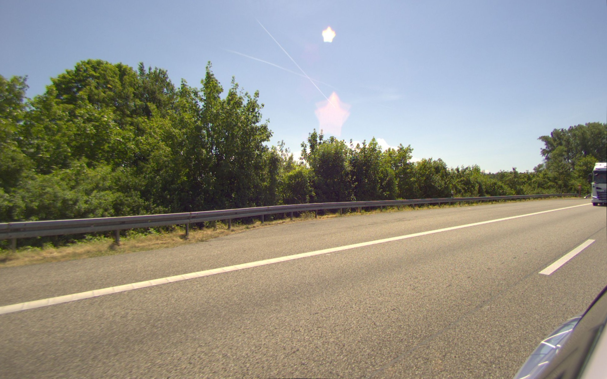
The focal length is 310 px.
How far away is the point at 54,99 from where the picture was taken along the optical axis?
12.0m

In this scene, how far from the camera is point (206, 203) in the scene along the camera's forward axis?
13212 millimetres

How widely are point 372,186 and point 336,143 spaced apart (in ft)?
14.4

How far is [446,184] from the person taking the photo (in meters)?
31.0

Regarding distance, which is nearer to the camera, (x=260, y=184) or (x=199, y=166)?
(x=199, y=166)

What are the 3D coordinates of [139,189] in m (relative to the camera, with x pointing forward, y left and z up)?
(11.49, 5.86, -0.15)

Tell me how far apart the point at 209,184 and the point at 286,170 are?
7674 millimetres

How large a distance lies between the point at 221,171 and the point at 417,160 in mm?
25836

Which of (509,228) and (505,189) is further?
(505,189)

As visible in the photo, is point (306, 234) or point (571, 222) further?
point (571, 222)

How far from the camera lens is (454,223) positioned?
12.7 meters

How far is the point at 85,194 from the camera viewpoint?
374 inches

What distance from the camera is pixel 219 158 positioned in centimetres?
1462

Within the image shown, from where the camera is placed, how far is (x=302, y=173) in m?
19.4

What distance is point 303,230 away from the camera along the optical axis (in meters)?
10.7

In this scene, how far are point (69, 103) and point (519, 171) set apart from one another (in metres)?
61.9

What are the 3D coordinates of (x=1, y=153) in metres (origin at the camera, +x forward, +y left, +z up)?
(8.93, 8.48, 0.90)

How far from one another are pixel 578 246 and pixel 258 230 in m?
8.85

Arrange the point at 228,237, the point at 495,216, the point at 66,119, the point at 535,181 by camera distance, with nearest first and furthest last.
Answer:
the point at 228,237, the point at 66,119, the point at 495,216, the point at 535,181

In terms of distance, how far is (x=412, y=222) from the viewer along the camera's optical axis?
12.8m

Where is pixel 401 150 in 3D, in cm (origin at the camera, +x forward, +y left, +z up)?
(3136, -1023, 339)

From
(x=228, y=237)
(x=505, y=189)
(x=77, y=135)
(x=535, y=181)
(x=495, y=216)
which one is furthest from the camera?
(x=535, y=181)

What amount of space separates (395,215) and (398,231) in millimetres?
5806
